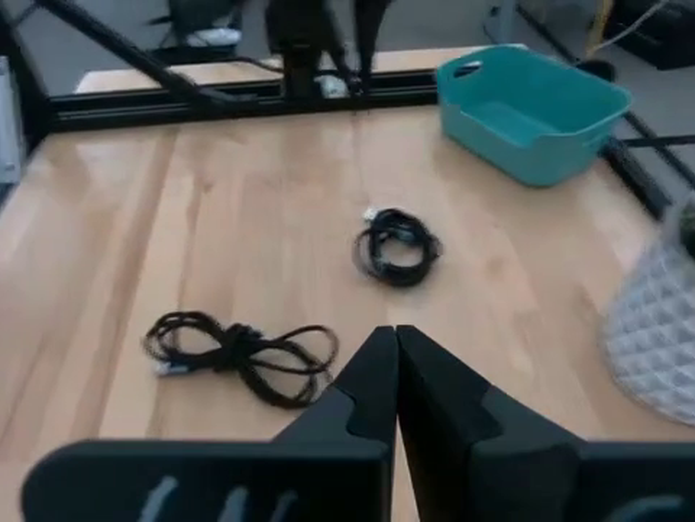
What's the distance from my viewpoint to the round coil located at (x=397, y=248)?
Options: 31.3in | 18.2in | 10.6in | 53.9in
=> 18.2in
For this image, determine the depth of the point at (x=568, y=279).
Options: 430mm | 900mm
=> 430mm
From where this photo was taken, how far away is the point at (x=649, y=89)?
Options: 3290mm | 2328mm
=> 2328mm
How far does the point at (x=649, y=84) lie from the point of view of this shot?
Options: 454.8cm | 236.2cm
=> 236.2cm
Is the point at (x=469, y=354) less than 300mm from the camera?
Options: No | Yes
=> No
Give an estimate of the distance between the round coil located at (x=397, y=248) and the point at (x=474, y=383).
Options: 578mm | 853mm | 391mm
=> 391mm
